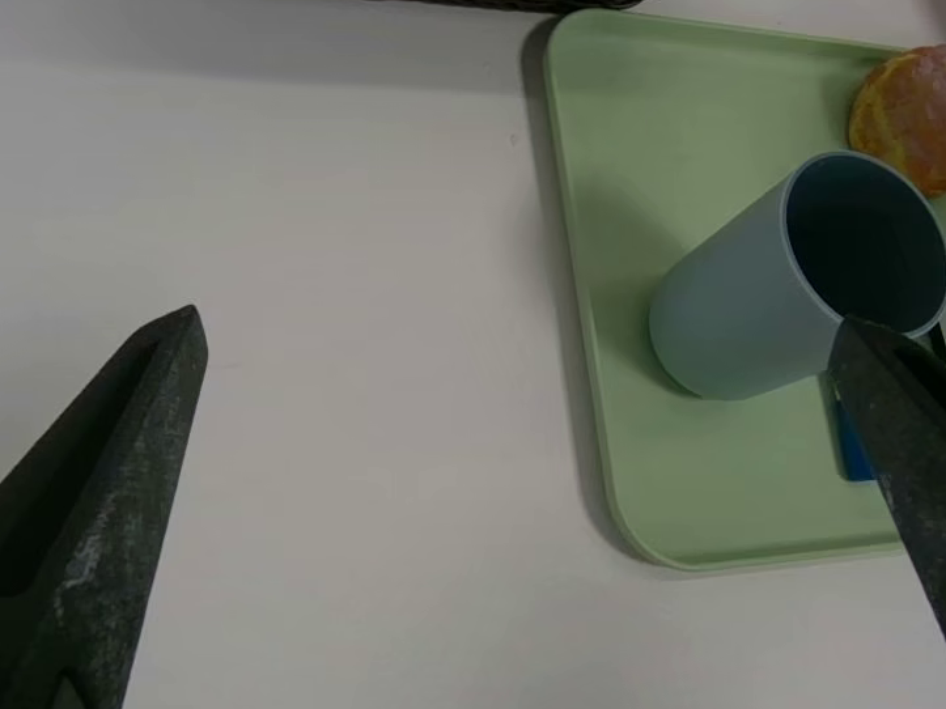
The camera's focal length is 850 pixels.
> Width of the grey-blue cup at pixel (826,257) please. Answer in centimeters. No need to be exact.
approx. 6 cm
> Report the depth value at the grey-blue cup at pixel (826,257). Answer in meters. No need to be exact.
approx. 0.34 m
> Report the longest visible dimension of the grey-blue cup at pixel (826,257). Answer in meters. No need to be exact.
approx. 0.11 m
